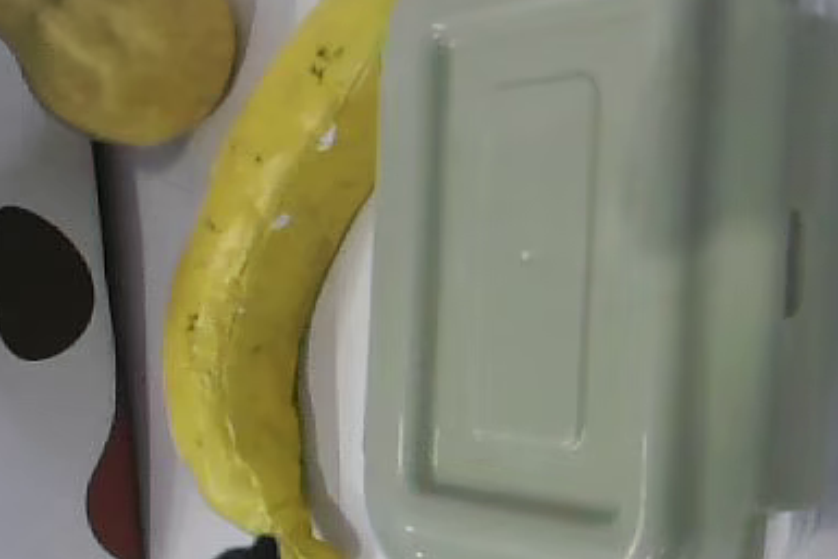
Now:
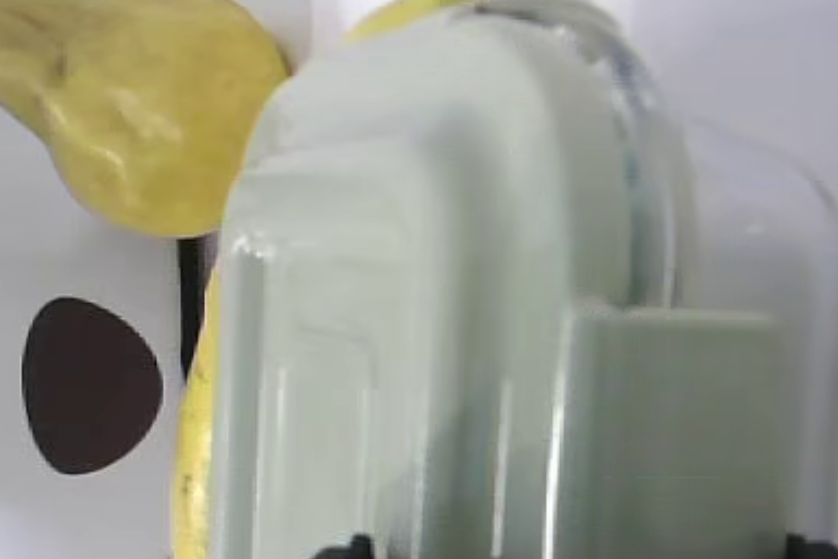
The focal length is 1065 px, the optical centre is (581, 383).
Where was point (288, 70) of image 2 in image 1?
[232, 13]
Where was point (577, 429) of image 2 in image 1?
[683, 83]
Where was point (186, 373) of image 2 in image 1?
[109, 283]
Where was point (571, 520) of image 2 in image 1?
[681, 131]
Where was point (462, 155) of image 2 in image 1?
out of view
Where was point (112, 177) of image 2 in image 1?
[97, 84]
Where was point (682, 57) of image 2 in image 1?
out of view
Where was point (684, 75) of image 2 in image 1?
out of view
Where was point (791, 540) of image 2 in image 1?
on the gripper
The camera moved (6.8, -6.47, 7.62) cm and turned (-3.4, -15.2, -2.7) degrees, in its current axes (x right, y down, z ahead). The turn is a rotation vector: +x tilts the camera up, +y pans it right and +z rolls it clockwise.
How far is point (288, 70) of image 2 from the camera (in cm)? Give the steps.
Same point in image 1: (232, 13)
Lens distortion: small
Corrected for the turn = (232, 13) rotated by (3.4, 15.2, 2.7) degrees = (540, -49)
Parallax in x = 540 - 288 = 252 px
Pixels from centre = 540 - 581 = -41 px
Depth = (focal length * move right - pixels from centre * move ahead) / parallax = (1065 * 6.8 - (-41) * 7.62) / 252 = (7242 - (-312.42)) / 252 = 7554.42 / 252 = 30.0 cm
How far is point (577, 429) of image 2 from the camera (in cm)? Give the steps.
Same point in image 1: (683, 83)
Lens distortion: small
Corrected for the turn = (683, 83) rotated by (3.4, 15.2, 2.7) degrees = (1005, 3)
Parallax in x = 1005 - 577 = 428 px
Pixels from centre = 1005 - 581 = 424 px
Depth = (focal length * move right - pixels from centre * move ahead) / parallax = (1065 * 6.8 - 424 * 7.62) / 428 = (7242 - 3230.88) / 428 = 4011.12 / 428 = 9.4 cm
